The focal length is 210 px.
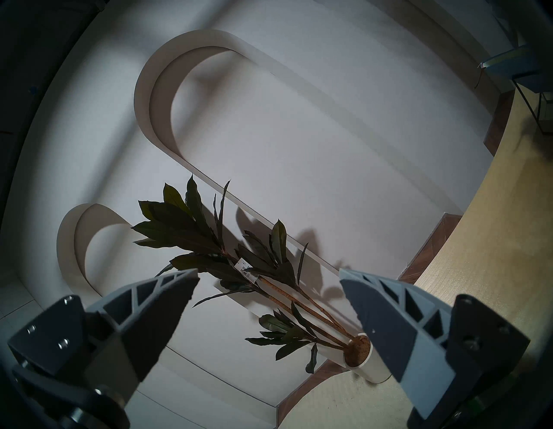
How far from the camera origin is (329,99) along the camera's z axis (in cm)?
115.0

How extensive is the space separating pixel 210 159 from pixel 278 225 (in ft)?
2.19

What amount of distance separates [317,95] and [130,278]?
1795 millimetres

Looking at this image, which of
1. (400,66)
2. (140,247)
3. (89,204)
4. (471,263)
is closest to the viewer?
(471,263)

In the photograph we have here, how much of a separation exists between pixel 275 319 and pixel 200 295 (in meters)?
0.61

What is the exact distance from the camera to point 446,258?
36.5 centimetres

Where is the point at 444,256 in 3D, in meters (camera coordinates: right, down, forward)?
(0.345, 0.087, 0.374)

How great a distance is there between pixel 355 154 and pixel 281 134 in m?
0.50

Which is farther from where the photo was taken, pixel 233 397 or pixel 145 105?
pixel 233 397

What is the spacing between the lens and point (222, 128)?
1333 mm

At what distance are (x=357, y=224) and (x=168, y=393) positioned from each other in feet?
6.27

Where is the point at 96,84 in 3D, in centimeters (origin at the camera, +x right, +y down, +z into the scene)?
(-115.1, -84.3, 112.4)

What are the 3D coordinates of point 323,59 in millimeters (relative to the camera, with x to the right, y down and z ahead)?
(299, -875, 1097)

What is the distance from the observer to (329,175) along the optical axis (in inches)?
53.15

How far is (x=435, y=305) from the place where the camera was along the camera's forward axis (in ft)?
0.20

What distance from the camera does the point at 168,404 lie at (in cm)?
137.3

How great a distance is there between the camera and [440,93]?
4.159ft

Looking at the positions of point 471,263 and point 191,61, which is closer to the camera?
point 471,263

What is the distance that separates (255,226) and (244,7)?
4.345ft

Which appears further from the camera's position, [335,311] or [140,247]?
[140,247]

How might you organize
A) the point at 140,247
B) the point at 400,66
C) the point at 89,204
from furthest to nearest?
the point at 140,247, the point at 89,204, the point at 400,66

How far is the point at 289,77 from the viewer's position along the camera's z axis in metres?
1.19

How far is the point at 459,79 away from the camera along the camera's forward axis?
4.093ft
